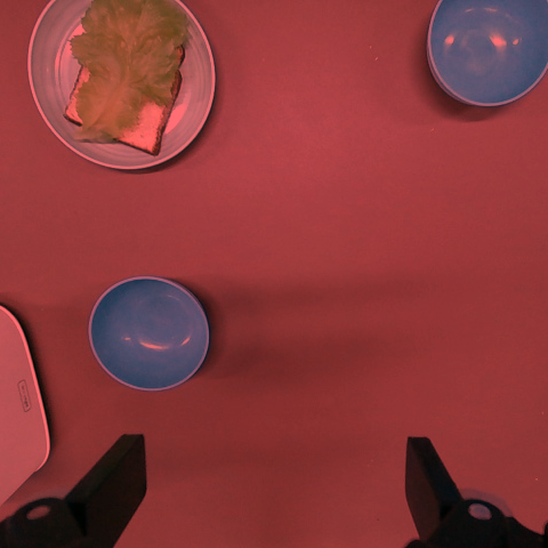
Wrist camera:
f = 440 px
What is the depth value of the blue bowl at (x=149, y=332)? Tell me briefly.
Approximately 21.3 inches.
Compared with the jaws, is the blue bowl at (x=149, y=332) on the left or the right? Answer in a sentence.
It's left for the blue bowl at (x=149, y=332).
